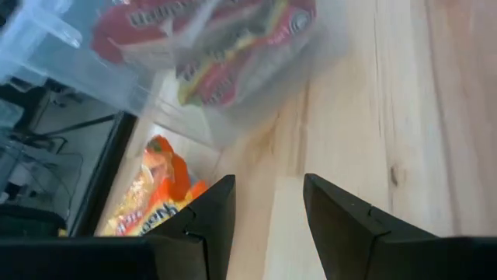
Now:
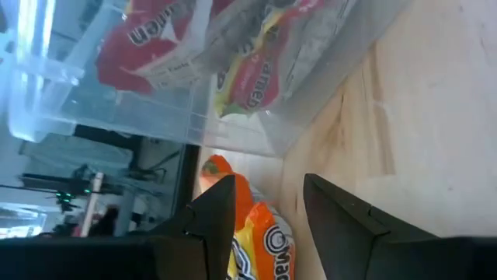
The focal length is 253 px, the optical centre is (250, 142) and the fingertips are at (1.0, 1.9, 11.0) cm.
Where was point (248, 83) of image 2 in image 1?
[213, 83]
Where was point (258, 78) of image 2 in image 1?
[222, 81]
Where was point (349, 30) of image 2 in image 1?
[296, 65]
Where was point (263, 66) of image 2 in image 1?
[228, 73]
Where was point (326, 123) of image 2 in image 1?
[262, 131]
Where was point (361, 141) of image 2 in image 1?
[286, 151]
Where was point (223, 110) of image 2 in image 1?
[186, 99]
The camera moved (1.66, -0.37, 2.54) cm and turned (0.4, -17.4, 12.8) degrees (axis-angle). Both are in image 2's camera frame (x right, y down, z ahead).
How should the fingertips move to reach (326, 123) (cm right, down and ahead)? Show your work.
Match in image 1: (262, 131)
Lens distortion: small
Without the rotation = (262, 131) rotated by (-0.4, 17.4, -12.8) degrees = (339, 121)
Shift in x = 339 - 326 = 13 px
Pixels from centre = 339 - 250 = 89 px
Depth = (focal length · move right - pixels from centre · move ahead) / shift = (253 · 1.66 - 89 · 2.54) / 13 = (419.98 - 226.06) / 13 = 193.92 / 13 = 14.9 cm
Right of the camera = (x - centre x) · depth / focal length = (326 - 250) · 14.9 / 253 = 4.5 cm
Down from the camera = (y - centre y) · depth / focal length = (123 - 142) · 14.9 / 253 = -1.1 cm
From the fingertips = (right, down, depth) - fingertips = (4.5, -1.1, 14.9) - (1.0, 1.9, 11.0) = (3.5, -3.0, 3.9) cm
Would the fingertips close on that exact spot? no
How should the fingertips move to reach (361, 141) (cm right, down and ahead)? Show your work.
Match in image 1: (286, 151)
Lens distortion: small
Without the rotation = (286, 151) rotated by (-0.4, 17.4, -12.8) degrees = (371, 136)
Shift in x = 371 - 361 = 10 px
Pixels from centre = 371 - 250 = 121 px
Depth = (focal length · move right - pixels from centre · move ahead) / shift = (253 · 1.66 - 121 · 2.54) / 10 = (419.98 - 307.34) / 10 = 112.64 / 10 = 11.3 cm
Right of the camera = (x - centre x) · depth / focal length = (361 - 250) · 11.3 / 253 = 5.0 cm
Down from the camera = (y - centre y) · depth / focal length = (141 - 142) · 11.3 / 253 = 0.0 cm
From the fingertips = (right, down, depth) - fingertips = (5.0, 0.0, 11.3) - (1.0, 1.9, 11.0) = (4.0, -1.9, 0.3) cm
Would the fingertips close on that exact spot? maybe
